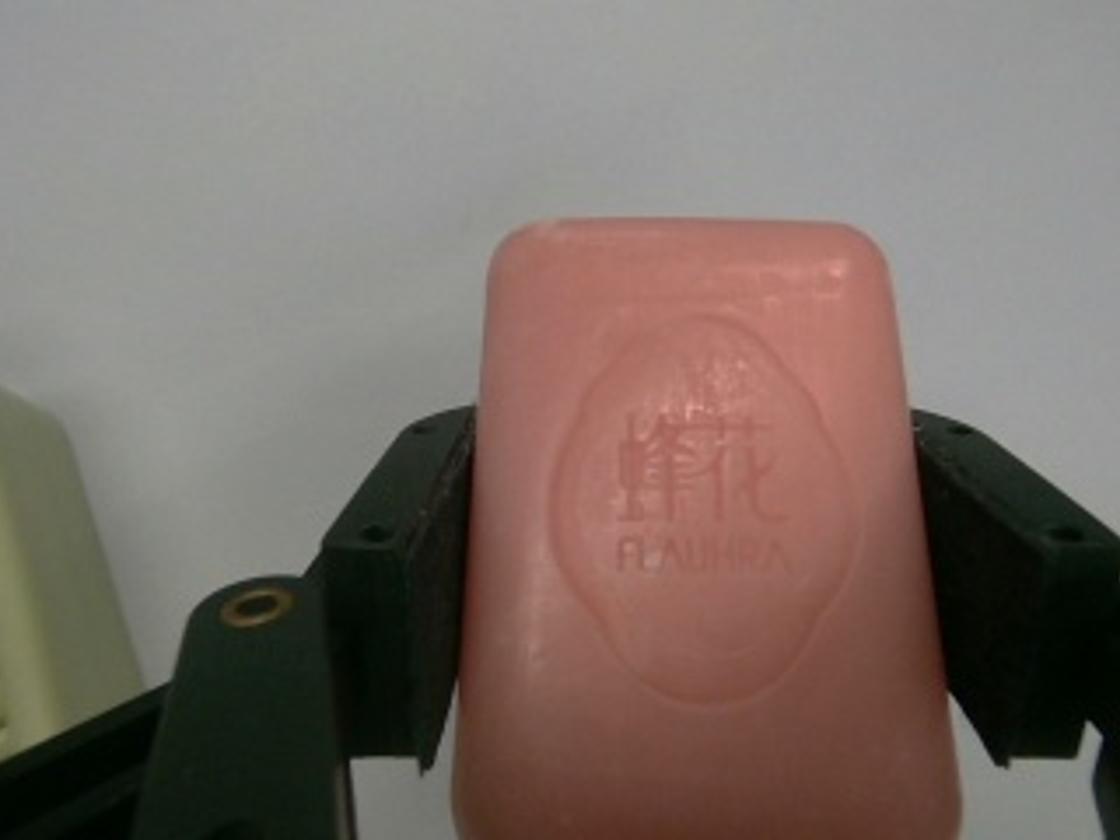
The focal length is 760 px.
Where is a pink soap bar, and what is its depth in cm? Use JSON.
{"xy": [701, 691], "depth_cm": 7.5}
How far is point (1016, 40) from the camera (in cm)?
26.2
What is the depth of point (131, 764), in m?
0.063
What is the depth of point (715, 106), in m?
0.240
